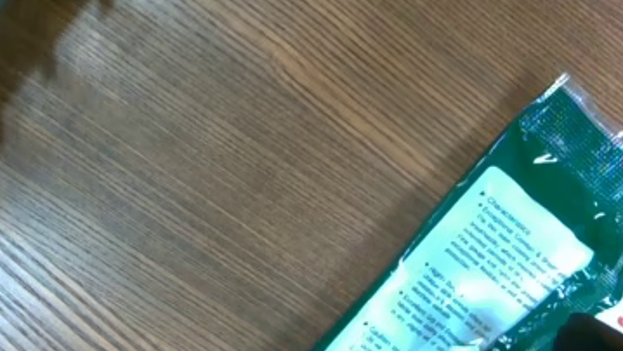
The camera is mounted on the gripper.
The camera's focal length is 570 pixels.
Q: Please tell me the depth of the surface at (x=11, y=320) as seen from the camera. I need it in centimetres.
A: Approx. 24.1 centimeters.
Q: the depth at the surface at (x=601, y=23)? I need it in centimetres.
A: Approx. 23.5 centimeters.
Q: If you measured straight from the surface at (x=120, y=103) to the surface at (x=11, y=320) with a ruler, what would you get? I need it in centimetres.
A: Approx. 10.8 centimeters.
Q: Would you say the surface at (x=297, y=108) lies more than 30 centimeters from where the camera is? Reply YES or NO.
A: NO.
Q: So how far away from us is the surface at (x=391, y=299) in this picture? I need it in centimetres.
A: Approx. 22.9 centimeters.
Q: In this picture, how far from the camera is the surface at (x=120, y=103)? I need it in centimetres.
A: Approx. 23.1 centimeters.
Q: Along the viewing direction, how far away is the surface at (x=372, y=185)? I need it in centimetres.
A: Approx. 23.9 centimeters.
